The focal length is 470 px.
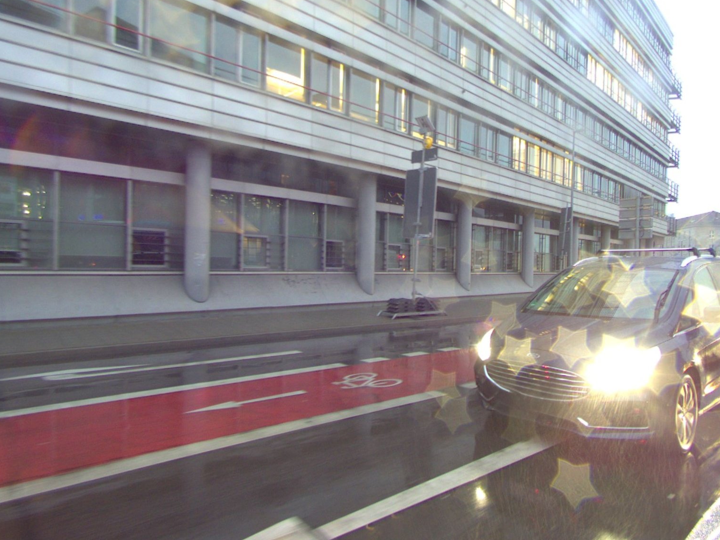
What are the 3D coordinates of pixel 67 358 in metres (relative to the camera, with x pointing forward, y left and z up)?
(7.61, 4.74, -1.38)

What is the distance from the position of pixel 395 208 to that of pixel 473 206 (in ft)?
14.4

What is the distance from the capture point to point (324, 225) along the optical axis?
15.4 m

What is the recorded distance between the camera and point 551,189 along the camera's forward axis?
24.4 metres

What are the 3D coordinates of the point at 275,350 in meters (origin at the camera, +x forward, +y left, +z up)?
(13.48, 2.43, -2.22)

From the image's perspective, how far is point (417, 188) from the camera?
14126 millimetres

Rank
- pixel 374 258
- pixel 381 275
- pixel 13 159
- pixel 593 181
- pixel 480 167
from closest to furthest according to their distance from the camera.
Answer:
pixel 13 159
pixel 374 258
pixel 381 275
pixel 480 167
pixel 593 181

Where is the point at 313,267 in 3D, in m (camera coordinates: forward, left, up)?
(15.32, 1.54, 0.07)

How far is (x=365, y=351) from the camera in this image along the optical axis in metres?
15.7

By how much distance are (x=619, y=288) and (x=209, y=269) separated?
9254 millimetres

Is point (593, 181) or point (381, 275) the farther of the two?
point (593, 181)

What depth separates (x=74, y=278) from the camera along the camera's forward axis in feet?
34.4

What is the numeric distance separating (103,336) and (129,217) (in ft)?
12.0

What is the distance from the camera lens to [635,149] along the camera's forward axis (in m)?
34.4

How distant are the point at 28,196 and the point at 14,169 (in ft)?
1.95

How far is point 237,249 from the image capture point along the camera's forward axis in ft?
44.1

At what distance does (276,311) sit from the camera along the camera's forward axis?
1315 centimetres

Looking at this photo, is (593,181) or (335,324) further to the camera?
(593,181)

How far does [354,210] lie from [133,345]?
962cm

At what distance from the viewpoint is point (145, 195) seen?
1192cm

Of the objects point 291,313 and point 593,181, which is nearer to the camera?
point 291,313

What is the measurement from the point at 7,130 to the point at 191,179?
3.78m

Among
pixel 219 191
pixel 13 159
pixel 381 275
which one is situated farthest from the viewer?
pixel 381 275
